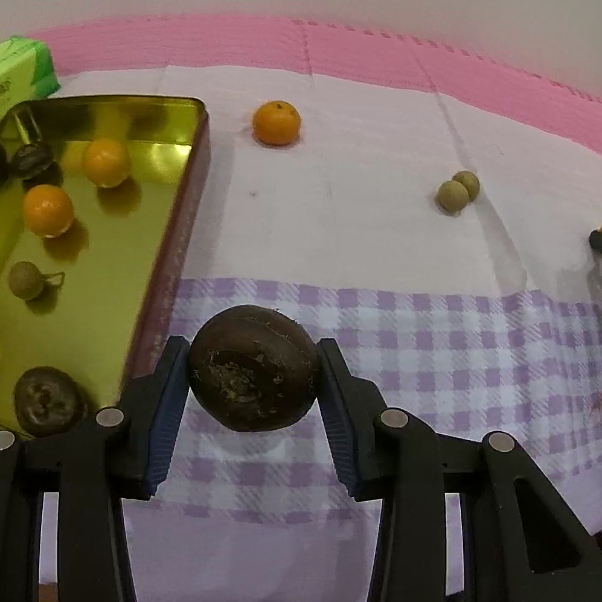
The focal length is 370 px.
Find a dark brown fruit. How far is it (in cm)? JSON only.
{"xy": [253, 368], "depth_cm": 9.7}
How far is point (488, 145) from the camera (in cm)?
31.1
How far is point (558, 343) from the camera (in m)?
0.202
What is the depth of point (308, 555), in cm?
13.9
